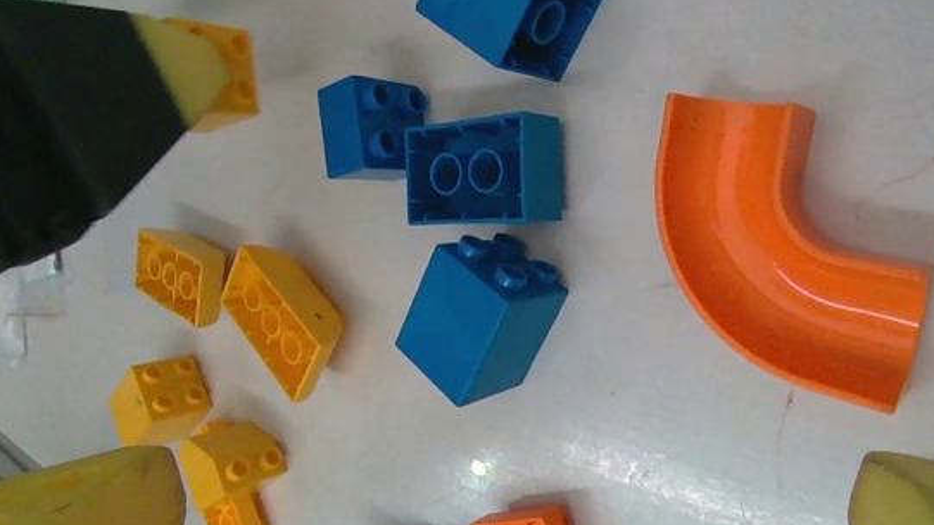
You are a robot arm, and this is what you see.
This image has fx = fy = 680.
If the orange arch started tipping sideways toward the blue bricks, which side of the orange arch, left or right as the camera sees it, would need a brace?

left

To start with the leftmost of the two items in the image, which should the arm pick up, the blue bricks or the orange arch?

the blue bricks

